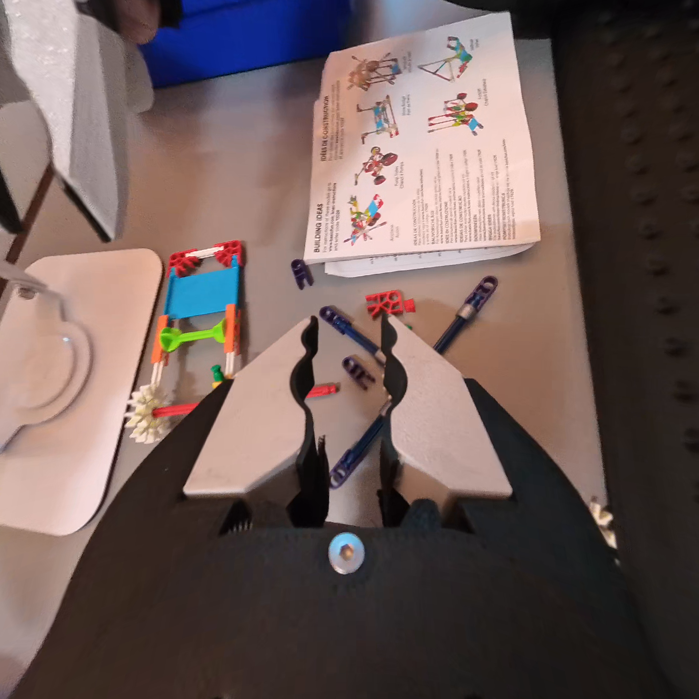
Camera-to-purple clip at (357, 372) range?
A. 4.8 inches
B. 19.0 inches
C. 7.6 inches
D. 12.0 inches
C
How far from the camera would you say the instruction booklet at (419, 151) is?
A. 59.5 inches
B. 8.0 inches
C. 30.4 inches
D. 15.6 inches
B
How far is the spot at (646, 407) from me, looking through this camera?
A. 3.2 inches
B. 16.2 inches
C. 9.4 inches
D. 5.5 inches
D
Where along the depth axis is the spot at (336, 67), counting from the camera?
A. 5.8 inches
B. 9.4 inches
B
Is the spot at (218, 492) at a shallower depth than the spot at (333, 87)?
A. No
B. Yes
B
